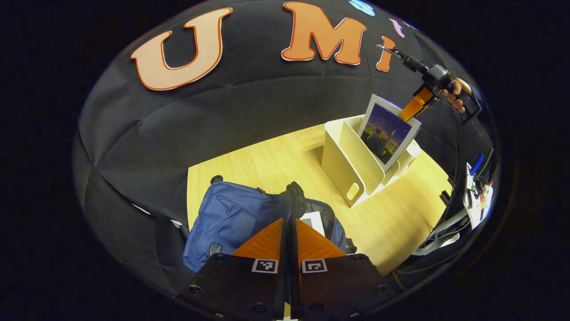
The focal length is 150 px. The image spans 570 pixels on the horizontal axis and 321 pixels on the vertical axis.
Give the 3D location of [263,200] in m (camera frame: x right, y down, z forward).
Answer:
(-0.051, 0.108, 0.354)

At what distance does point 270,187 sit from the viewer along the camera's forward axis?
19.60 inches

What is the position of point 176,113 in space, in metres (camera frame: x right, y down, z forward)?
(-0.358, -0.191, 0.345)

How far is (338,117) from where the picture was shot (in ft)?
2.324

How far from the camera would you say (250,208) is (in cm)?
33.9

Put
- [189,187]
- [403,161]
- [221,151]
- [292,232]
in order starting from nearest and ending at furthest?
[292,232], [403,161], [189,187], [221,151]

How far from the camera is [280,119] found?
1.878 feet

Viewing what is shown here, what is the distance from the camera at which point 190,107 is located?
0.361 meters

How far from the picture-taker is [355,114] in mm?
748

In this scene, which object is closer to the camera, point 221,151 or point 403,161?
point 403,161

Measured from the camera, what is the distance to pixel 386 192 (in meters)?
0.420

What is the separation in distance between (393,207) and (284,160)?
0.481m

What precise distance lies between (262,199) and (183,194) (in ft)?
1.664

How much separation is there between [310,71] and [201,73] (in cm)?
36.1

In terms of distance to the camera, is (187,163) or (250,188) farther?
(187,163)

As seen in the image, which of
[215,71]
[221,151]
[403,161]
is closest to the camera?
[215,71]

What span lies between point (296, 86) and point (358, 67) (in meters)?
0.328

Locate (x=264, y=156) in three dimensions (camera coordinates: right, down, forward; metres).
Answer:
(-0.082, -0.036, 0.598)

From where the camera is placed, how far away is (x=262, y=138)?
25.00 inches

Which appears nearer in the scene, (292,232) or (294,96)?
(292,232)

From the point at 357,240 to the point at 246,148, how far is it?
0.607 m

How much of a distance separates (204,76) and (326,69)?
0.423 m

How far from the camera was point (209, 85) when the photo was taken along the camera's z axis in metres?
0.328
